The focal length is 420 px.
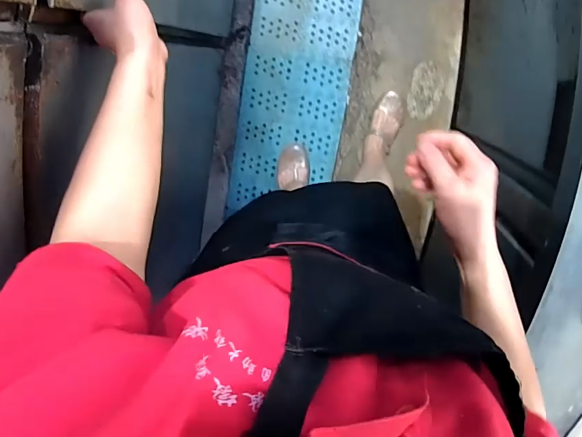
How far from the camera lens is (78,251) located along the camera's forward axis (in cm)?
25.2

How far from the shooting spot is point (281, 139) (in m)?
1.20

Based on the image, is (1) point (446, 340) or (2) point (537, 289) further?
(2) point (537, 289)

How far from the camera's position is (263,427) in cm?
16.8

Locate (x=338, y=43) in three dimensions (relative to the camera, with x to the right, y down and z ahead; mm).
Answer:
(144, -471, 1075)

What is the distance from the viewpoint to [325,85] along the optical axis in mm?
1133

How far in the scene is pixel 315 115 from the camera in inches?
45.99

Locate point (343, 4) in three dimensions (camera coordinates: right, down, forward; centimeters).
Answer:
(16.3, -57.5, 103.6)

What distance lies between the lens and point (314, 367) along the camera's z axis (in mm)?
201

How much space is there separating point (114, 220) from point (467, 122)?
0.83 metres

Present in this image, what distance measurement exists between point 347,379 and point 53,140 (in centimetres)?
37.4

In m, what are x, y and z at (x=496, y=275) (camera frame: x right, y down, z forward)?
(0.187, 0.053, 0.345)

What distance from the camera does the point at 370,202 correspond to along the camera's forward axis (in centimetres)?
74.0

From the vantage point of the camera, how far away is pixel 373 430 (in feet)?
0.52

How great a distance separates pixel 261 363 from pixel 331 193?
0.55 meters

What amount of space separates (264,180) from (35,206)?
878 millimetres

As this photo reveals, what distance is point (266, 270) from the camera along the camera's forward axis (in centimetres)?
25.6

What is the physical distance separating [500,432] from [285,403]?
125 millimetres

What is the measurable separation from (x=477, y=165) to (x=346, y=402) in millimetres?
251
